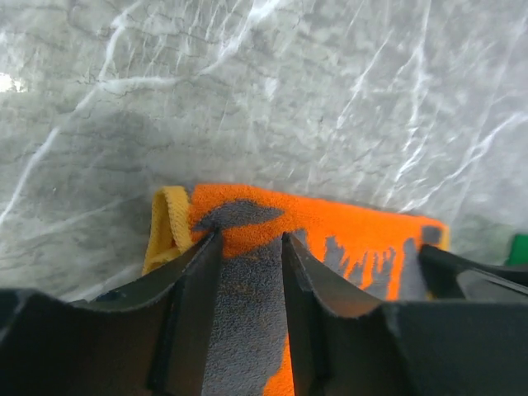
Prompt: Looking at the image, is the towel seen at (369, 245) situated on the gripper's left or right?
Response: For the towel seen at (369, 245), it's right.

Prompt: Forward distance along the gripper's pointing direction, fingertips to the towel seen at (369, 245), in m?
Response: 0.033 m in the pointing direction.

